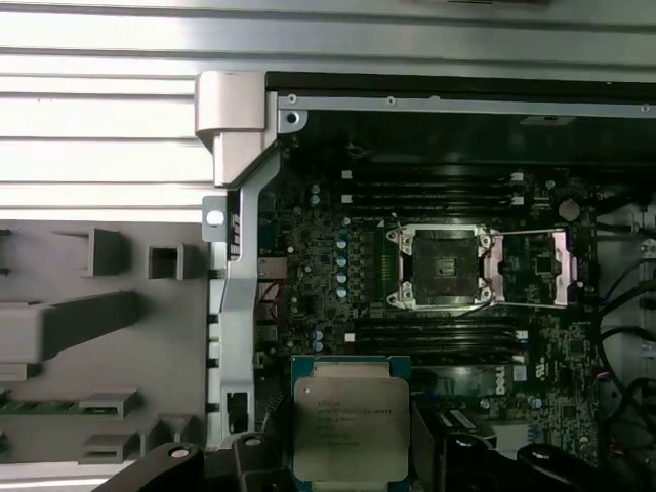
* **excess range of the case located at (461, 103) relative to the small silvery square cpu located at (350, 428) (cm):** 5.9
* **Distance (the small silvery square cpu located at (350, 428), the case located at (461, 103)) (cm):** 16.5
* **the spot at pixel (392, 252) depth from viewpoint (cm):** 35.5
